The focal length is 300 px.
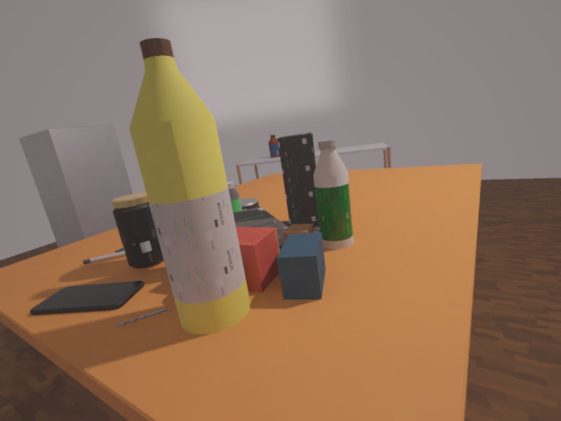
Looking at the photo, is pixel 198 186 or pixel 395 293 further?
pixel 395 293

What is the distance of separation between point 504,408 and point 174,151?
1.40 metres

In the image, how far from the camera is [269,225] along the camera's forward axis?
1.904 ft

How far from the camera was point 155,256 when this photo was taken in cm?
54.9

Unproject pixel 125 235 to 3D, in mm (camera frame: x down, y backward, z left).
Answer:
(44, -528, 274)

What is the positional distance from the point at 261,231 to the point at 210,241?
129 mm

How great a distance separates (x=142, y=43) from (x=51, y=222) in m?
2.29

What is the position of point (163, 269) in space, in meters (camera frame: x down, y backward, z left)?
(0.106, -0.535, 0.209)

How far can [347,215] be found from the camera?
50.3cm

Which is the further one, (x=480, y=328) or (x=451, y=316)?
(x=480, y=328)

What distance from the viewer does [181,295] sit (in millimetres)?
333

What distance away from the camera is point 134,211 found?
519mm

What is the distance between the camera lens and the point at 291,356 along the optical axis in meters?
0.29

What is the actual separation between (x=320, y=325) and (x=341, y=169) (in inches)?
10.01

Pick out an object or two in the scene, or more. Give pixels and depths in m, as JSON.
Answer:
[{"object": "bottle", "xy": [188, 195], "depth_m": 0.299}, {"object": "phone", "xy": [88, 298], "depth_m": 0.450}, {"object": "block", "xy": [302, 266], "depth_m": 0.366}]

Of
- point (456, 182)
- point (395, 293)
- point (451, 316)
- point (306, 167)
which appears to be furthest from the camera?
point (456, 182)

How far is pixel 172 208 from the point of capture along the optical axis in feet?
0.99

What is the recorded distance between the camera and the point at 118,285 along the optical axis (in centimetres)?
47.8
